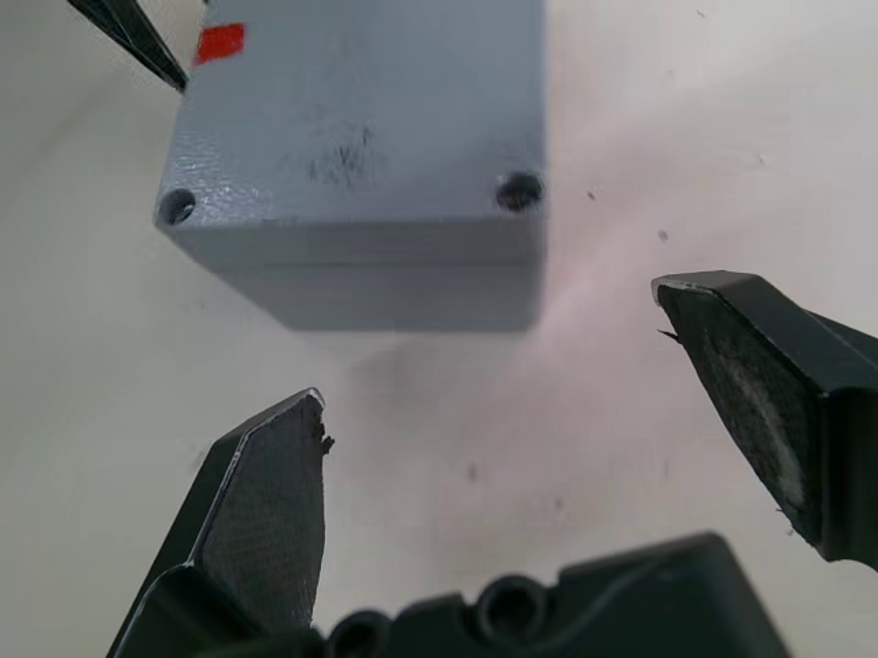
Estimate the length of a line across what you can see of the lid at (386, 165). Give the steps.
True size ≈ 6.7 cm
Opposite edges: (166, 165), (546, 165)
Size in pixels = 546 - 166 = 380 px
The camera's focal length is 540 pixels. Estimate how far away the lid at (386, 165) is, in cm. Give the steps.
Depth = focal length × true size / size in pixels = 540 × 6.7 / 380 = 9.5 cm
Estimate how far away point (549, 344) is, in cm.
13.4
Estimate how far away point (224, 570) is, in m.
0.067
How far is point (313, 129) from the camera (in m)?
0.094
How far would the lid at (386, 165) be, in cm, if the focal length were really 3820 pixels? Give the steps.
Depth = focal length × true size / size in pixels = 3820 × 6.7 / 380 = 67.4 cm
